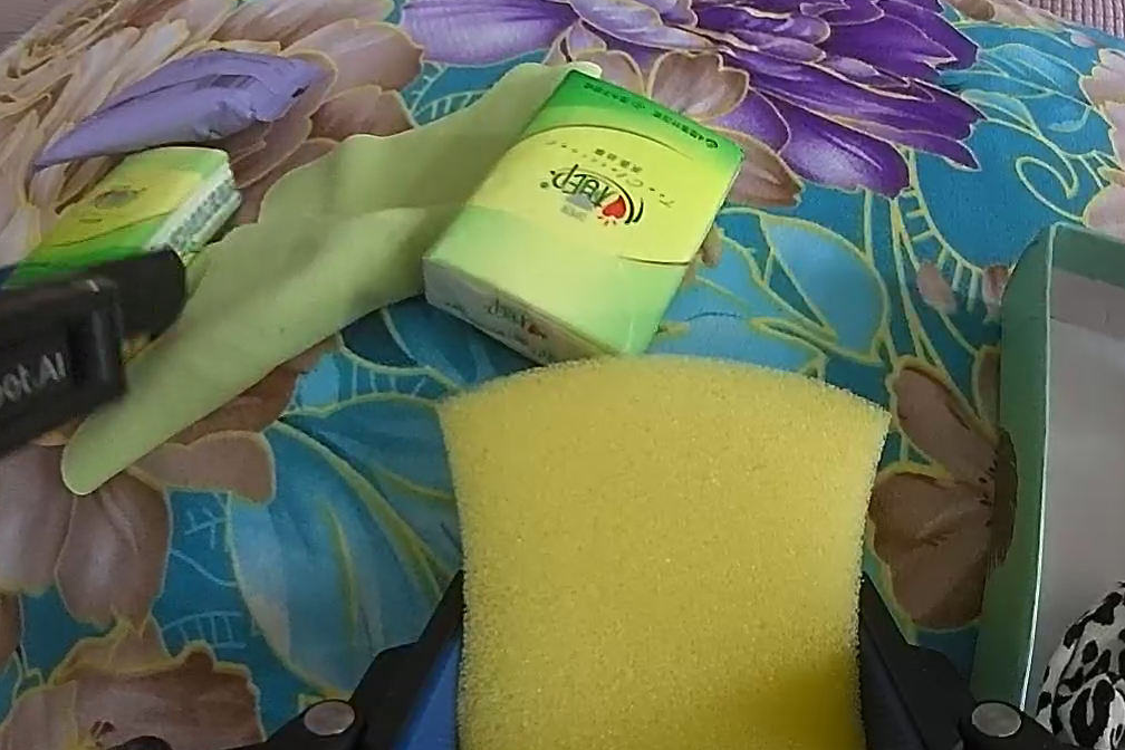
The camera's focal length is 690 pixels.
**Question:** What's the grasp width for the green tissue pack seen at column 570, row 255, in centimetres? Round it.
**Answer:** 4

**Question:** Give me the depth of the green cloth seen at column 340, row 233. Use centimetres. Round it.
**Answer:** 14

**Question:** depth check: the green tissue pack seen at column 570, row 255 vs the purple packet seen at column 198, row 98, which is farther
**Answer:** purple packet

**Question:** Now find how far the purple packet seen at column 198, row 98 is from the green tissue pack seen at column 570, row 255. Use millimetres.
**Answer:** 130

